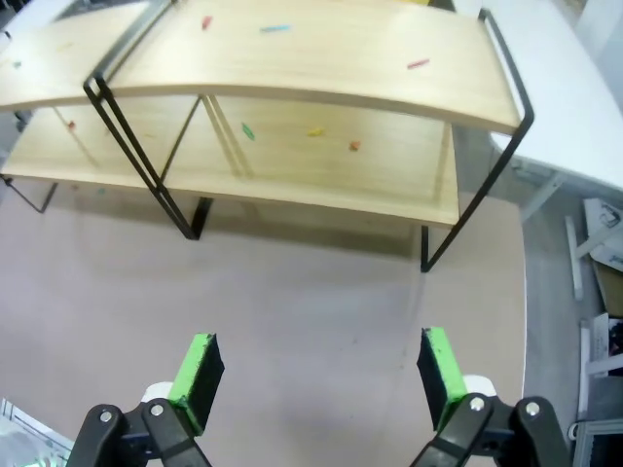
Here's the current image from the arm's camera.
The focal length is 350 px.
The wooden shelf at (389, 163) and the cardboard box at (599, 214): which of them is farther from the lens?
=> cardboard box
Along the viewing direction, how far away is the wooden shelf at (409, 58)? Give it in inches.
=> 11.5
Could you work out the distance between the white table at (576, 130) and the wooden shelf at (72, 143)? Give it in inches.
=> 44.8
